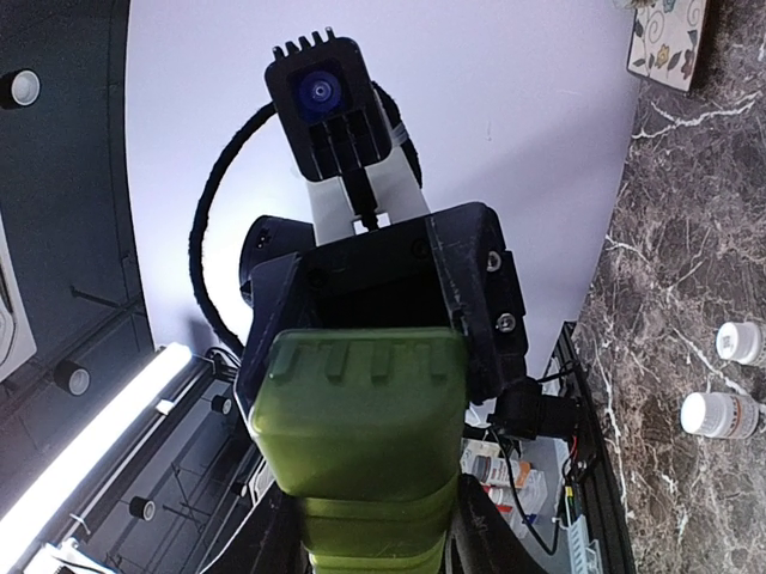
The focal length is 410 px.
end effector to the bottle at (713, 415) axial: 8.2 centimeters
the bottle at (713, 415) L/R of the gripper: right
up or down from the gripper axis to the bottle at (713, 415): down
